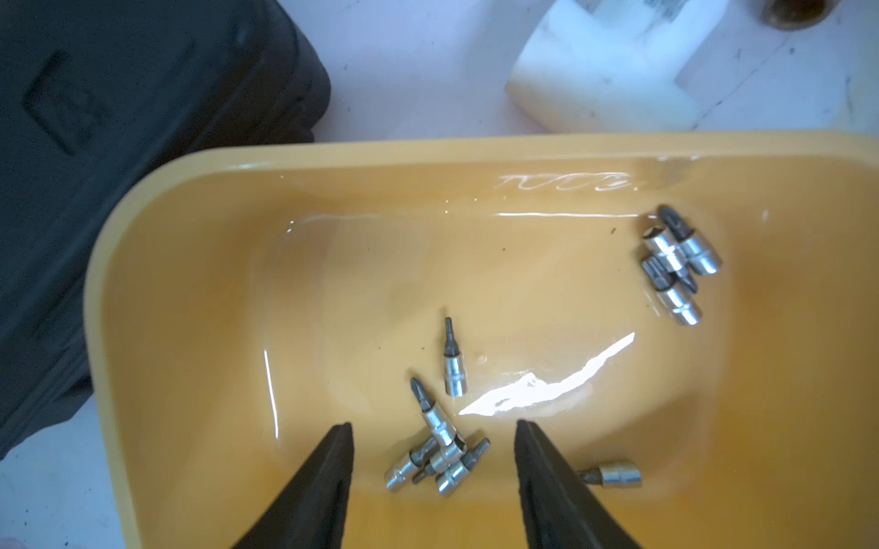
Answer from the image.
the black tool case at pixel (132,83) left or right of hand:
left
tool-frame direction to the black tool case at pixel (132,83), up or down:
up
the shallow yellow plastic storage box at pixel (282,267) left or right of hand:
left
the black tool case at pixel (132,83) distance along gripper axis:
3.1 centimetres
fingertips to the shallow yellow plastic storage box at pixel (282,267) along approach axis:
6.9 centimetres
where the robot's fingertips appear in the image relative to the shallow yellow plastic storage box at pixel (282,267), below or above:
below
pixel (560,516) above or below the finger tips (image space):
below
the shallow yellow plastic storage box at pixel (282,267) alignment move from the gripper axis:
left by 7.2 centimetres; up by 2.2 centimetres
